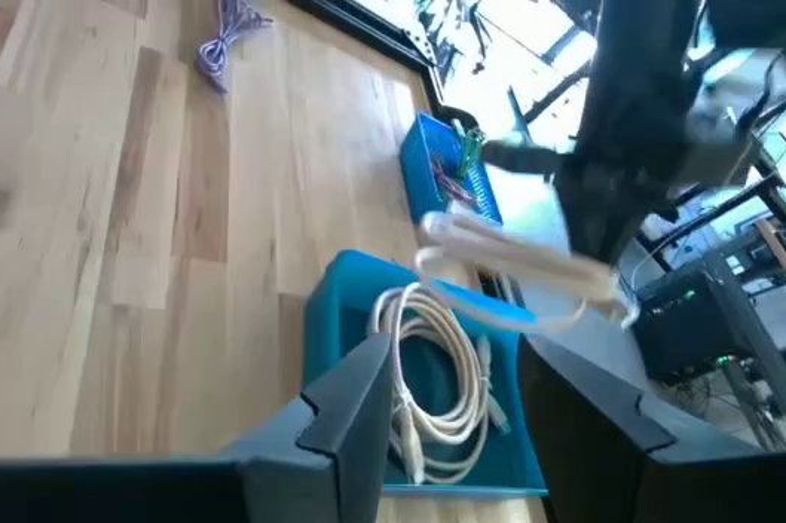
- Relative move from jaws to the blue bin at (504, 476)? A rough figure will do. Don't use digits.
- Right three inches, down twelve inches, forward eleven inches
